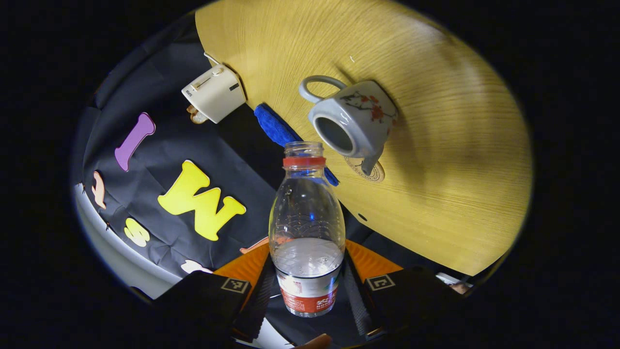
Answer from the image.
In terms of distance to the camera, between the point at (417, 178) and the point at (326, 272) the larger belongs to the point at (417, 178).
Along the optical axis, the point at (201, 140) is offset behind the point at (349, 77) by 36.2 cm.
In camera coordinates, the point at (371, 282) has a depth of 6.1 cm.
